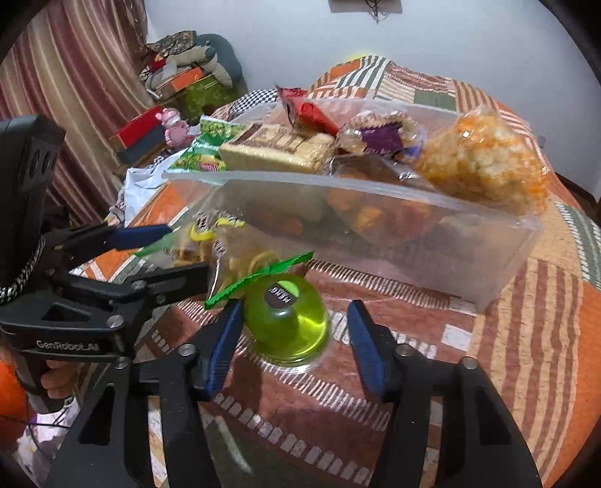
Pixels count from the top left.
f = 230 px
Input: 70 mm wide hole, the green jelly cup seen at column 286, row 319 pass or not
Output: yes
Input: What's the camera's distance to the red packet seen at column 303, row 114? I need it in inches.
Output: 5.0 in from the camera.
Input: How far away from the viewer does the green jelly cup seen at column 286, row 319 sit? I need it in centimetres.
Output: Estimated at 10.3 cm.
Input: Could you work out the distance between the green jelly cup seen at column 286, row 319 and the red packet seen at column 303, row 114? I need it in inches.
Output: I get 4.7 in.
